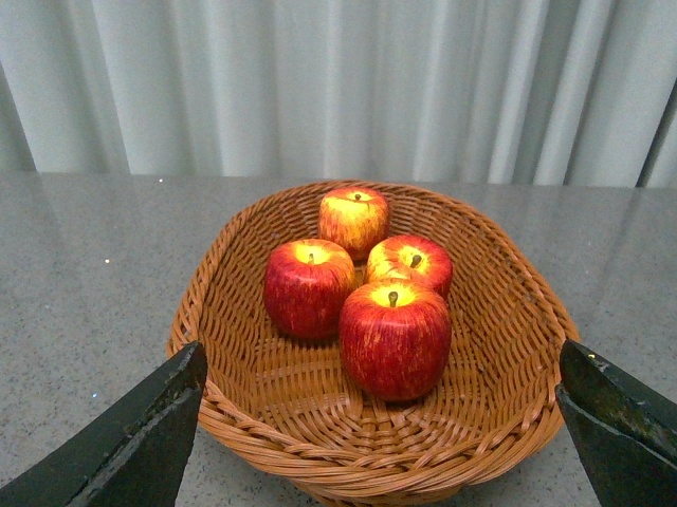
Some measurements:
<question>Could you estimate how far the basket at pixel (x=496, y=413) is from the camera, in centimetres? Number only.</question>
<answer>24.8</answer>
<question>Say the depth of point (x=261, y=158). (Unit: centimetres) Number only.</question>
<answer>67.1</answer>
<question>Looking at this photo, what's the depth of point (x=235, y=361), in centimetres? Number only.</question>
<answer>27.1</answer>
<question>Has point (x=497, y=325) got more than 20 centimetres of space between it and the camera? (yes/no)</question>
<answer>Yes.</answer>
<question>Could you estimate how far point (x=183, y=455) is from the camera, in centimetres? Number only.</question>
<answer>8.8</answer>
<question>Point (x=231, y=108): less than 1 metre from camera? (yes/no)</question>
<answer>Yes.</answer>
